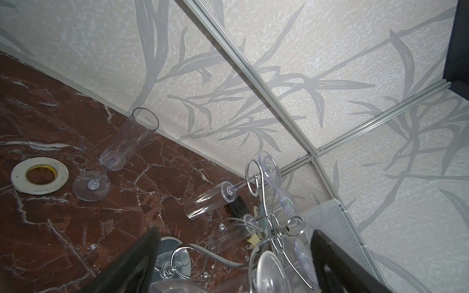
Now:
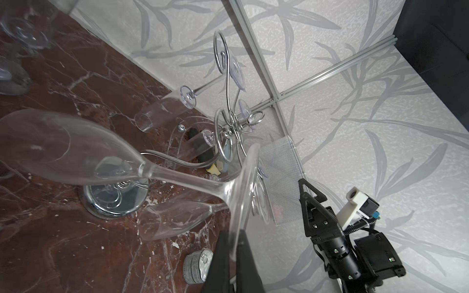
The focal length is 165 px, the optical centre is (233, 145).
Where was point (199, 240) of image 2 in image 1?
out of view
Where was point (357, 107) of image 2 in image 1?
[419, 160]
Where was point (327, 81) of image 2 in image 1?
[371, 133]
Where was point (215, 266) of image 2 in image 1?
on the gripper
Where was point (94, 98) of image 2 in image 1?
[151, 187]
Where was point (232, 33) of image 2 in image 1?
[263, 109]
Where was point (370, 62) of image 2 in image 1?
[422, 109]
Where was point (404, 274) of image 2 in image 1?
out of view
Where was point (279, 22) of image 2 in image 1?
[307, 93]
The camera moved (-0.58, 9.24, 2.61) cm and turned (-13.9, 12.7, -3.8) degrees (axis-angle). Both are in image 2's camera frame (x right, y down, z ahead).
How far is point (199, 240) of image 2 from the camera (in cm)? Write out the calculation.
Match in image 1: out of view, so can't triangulate
Depth by eye ≈ 55.7 cm
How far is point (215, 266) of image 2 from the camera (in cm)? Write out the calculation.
Match in image 1: it moves with the camera, so can't triangulate
Depth by eye ≈ 6.7 cm
